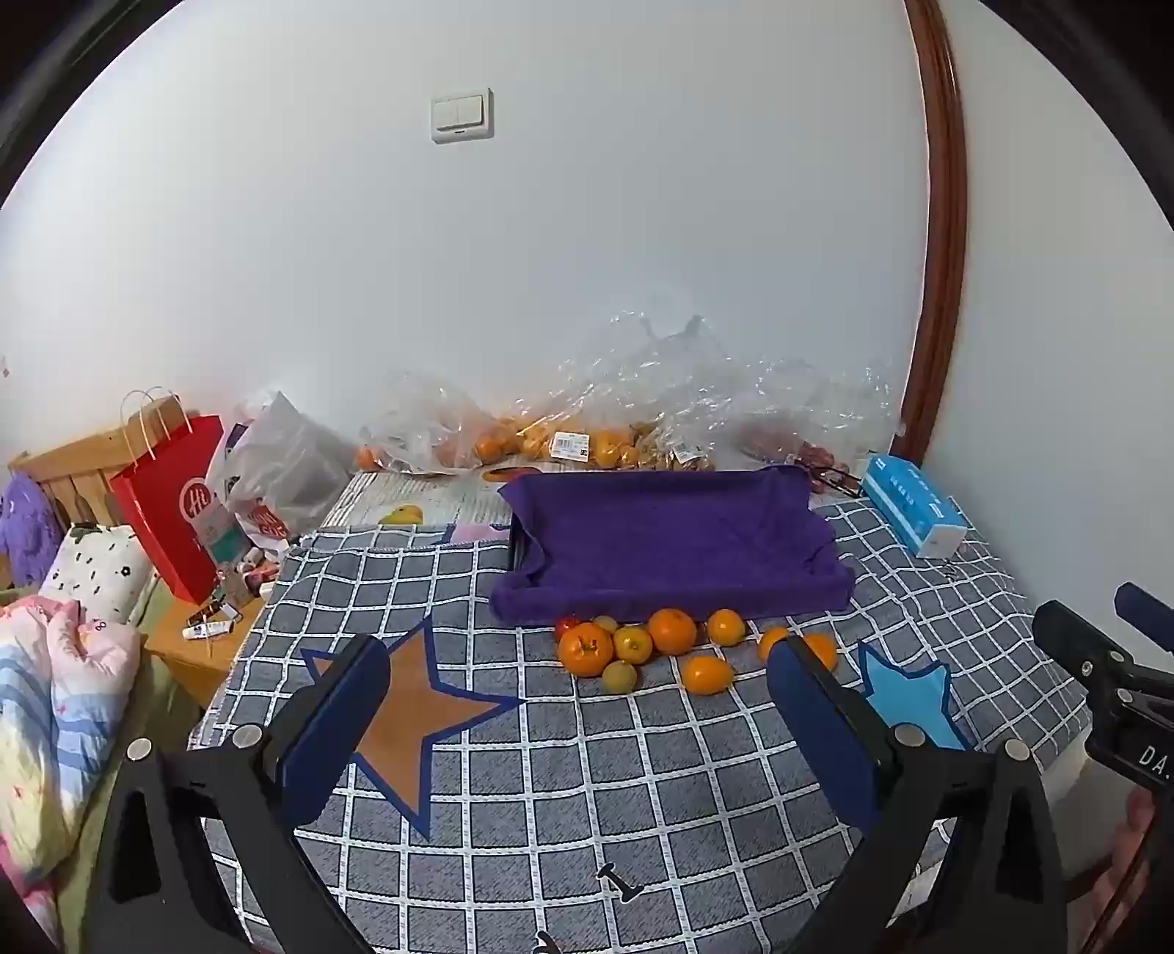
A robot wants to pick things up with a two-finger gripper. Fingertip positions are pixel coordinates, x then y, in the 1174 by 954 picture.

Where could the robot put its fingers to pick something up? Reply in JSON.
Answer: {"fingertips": [[703, 649], [710, 711]]}

